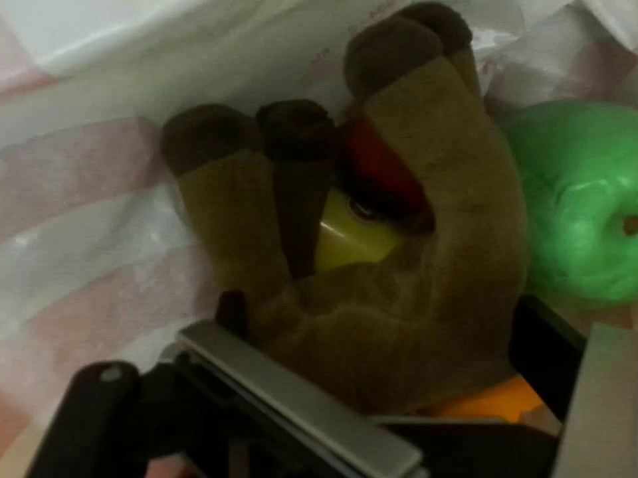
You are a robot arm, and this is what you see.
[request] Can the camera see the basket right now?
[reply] No.
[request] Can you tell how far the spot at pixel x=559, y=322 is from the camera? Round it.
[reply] 0.14 metres.
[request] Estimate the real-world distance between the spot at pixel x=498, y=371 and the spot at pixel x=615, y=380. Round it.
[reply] 0.05 metres.
